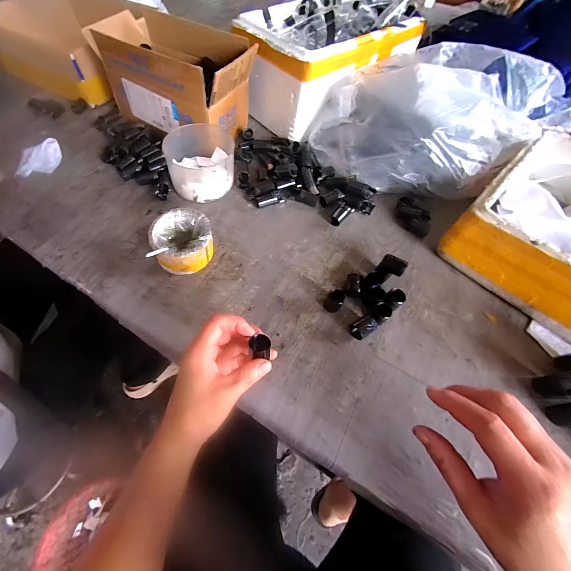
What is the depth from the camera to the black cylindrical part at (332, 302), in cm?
38.6
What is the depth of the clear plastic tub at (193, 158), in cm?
50.0
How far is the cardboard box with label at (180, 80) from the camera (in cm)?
54.0
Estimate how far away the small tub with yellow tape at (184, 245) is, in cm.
42.1
